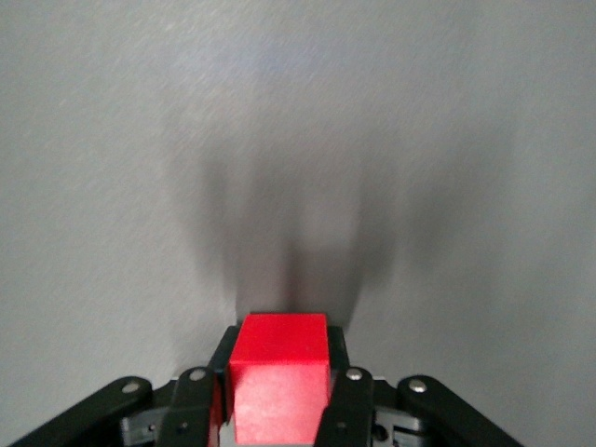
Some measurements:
Q1. When you look at this photo, can you tell me which of the two, the spot at column 60, row 323 or the spot at column 181, row 393, is positioned farther away from the camera that took it?
A1. The spot at column 60, row 323

Q2. From the camera, how far is the spot at column 323, row 119? A rough figure will do.
A2. Approx. 0.14 m

Q3. If you stretched a string from the spot at column 60, row 323 straight to the spot at column 98, row 98, how long would it be? A rough figure will do.
A3. Approx. 0.10 m

